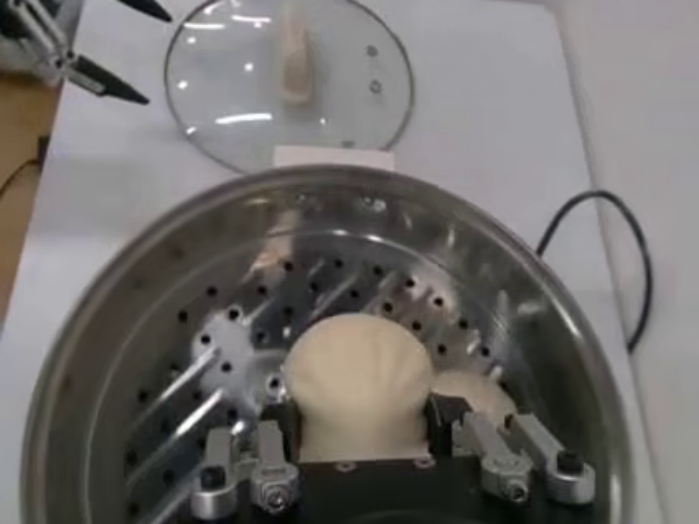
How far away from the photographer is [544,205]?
607 mm

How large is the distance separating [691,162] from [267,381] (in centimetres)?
41.7

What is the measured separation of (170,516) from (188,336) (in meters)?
0.106

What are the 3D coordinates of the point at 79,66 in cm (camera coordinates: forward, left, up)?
(43.7, 21.7, 15.7)

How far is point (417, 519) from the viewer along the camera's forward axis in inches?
5.30

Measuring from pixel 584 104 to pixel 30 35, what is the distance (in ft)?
1.911

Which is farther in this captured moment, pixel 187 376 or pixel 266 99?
pixel 266 99

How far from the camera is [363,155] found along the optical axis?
36.6cm

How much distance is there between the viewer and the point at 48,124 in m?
1.401

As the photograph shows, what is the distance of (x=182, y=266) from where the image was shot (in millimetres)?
341

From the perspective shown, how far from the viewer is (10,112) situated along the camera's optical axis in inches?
55.11

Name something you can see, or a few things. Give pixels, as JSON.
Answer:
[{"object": "baozi", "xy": [355, 378]}]

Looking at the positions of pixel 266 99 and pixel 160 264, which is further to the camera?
pixel 266 99

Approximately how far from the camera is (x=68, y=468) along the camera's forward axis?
0.887ft

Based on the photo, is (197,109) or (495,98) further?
(495,98)

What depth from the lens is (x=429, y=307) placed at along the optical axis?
0.376 m

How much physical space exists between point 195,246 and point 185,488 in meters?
0.143

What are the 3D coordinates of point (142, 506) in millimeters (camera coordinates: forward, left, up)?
(295, 116, -137)
